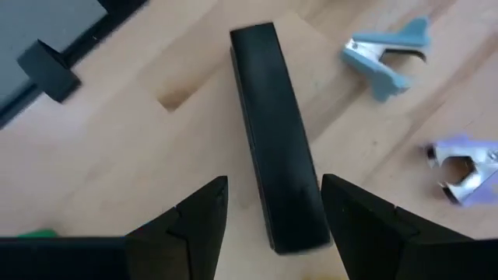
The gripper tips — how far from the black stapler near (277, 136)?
~3.6 centimeters
